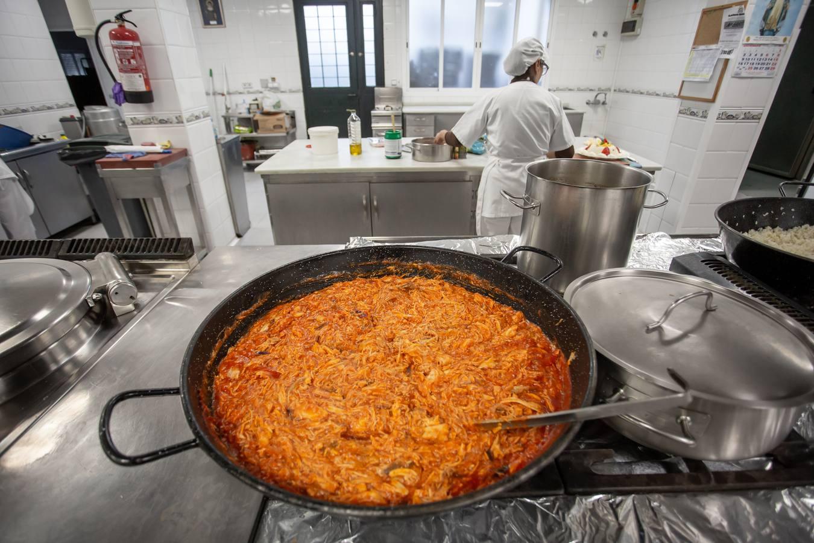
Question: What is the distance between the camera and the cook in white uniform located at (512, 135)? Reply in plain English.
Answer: Seen from the camera, the cook in white uniform located at (512, 135) lies at a depth of 227.6 centimeters.

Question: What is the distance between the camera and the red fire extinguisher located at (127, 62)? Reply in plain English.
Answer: Seen from the camera, the red fire extinguisher located at (127, 62) lies at a depth of 235.7 centimeters.

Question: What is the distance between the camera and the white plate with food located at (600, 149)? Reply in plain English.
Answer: Seen from the camera, the white plate with food located at (600, 149) lies at a depth of 271.6 centimeters.

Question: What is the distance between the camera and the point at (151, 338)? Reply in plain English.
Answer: Seen from the camera, the point at (151, 338) lies at a depth of 125.4 centimeters.

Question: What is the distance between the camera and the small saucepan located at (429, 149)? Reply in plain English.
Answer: Seen from the camera, the small saucepan located at (429, 149) lies at a depth of 267.8 centimeters.

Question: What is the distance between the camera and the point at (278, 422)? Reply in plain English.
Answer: Seen from the camera, the point at (278, 422) lies at a depth of 102.6 centimeters.

